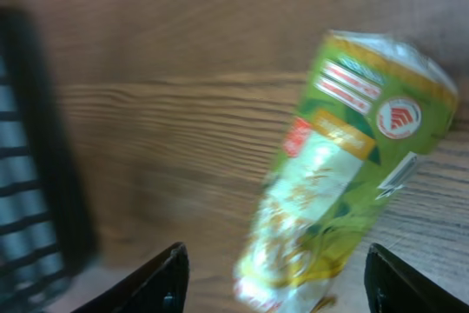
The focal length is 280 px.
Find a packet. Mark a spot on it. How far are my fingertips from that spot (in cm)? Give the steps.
Where the fingertips would meet: at (274, 258), depth ≈ 9.5 cm
Packet: at (375, 111), depth ≈ 10.0 cm
Ahead = object depth − fingertip depth = 10.0 − 9.5 = 0.5 cm
Right of the fingertips ≈ 3.6 cm
Down from the fingertips ≈ -5.0 cm
Total distance = √(ahead² + right² + down²) = √(0.5² + 3.6² + (-5.0)²) = 6.2 cm
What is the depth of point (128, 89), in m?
0.249
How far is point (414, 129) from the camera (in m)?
0.101
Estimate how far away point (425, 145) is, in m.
0.106
